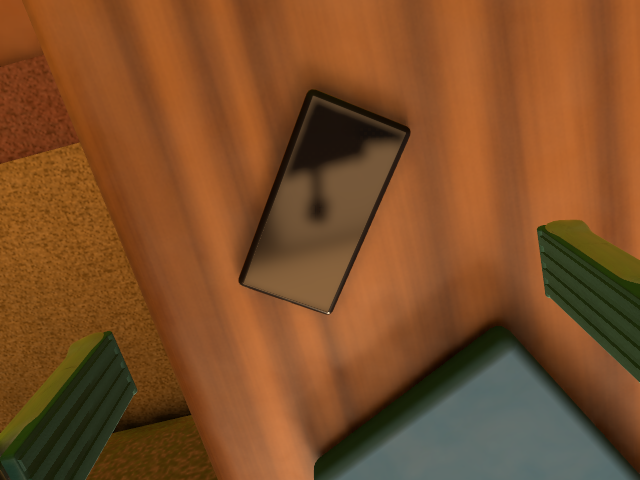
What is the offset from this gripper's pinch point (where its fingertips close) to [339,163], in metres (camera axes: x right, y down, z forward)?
(0.008, -0.065, 0.112)

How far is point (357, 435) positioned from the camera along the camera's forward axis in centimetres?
33.8

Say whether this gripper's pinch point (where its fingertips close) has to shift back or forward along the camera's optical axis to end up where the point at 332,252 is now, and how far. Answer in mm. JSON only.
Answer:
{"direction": "forward", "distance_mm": 129}

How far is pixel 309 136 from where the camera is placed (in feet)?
0.91

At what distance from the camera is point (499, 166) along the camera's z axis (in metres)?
0.29

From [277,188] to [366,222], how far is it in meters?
0.05

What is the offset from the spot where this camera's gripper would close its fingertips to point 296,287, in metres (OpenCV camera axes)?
(-0.016, 0.004, 0.135)

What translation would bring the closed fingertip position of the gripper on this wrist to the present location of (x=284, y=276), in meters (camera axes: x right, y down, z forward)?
(-0.023, -0.003, 0.133)

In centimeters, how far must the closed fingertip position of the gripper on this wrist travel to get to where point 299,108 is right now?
14.5

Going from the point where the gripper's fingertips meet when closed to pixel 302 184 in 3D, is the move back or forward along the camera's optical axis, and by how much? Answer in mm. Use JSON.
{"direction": "forward", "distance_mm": 115}

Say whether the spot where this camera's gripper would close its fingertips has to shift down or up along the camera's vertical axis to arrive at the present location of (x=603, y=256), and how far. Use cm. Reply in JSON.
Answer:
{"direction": "up", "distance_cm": 2.0}

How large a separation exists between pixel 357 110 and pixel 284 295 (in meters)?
0.11

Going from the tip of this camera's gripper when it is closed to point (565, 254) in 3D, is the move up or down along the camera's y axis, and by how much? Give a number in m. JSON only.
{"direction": "up", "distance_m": 0.020}

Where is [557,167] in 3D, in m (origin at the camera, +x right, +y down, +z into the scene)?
(0.133, -0.041, 0.294)

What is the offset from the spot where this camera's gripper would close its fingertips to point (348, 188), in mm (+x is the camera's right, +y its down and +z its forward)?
(13, -52, 116)

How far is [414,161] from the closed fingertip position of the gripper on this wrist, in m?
0.15

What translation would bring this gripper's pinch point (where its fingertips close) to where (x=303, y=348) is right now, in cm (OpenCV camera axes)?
(-1.3, 4.4, 15.8)

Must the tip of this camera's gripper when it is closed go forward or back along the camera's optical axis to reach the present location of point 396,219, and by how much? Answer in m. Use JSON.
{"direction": "forward", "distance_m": 0.131}

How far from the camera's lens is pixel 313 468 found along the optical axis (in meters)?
0.36

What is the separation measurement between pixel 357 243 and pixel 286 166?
5.9cm
